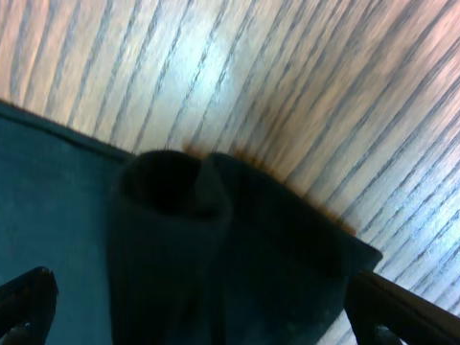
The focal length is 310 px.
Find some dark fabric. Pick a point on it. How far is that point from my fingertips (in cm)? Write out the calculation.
Where the fingertips would meet: at (199, 285), depth ≈ 9.5 cm
Dark fabric: at (232, 263), depth ≈ 13.0 cm
Ahead = object depth − fingertip depth = 13.0 − 9.5 = 3.5 cm
Right of the fingertips ≈ 1.4 cm
Down from the fingertips ≈ 0.3 cm
Distance = √(ahead² + right² + down²) = √(3.5² + 1.4² + 0.3²) = 3.8 cm
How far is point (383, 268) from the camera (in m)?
0.12
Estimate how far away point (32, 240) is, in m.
0.15
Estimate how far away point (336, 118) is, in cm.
11.3
